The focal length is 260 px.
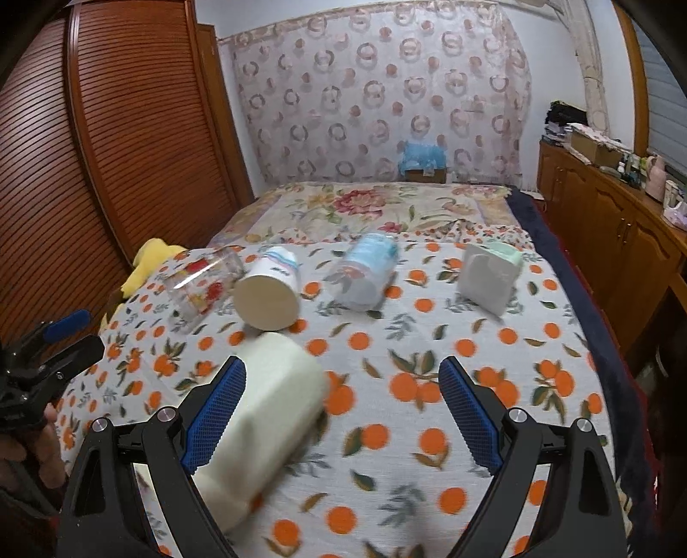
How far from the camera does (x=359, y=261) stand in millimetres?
254

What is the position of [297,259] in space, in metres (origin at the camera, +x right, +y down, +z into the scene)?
(-0.065, -0.044, 0.381)

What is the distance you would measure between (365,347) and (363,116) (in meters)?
2.007

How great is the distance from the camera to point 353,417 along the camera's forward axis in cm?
19.1

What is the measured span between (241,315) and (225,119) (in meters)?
1.975

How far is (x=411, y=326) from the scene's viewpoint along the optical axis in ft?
0.832

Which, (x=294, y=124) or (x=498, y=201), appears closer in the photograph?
(x=498, y=201)

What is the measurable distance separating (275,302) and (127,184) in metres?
0.923

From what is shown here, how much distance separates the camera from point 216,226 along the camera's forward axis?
1.198m

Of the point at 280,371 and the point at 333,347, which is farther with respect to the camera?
the point at 333,347

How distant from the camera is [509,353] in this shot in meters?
0.205

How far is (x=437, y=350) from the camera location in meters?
0.225

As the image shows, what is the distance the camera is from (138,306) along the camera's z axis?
361 millimetres

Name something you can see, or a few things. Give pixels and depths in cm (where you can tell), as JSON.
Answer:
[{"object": "wooden cabinet", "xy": [610, 240]}, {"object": "white paper cup", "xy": [269, 292], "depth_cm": 24.9}, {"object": "clear printed glass", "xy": [202, 283]}, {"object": "square white container", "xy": [490, 274], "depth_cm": 23.6}]

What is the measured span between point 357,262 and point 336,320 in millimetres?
66

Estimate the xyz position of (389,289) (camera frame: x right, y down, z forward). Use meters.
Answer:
(0.054, 0.000, 0.300)

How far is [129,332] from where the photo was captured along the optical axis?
0.312 meters

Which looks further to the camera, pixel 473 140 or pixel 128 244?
pixel 473 140
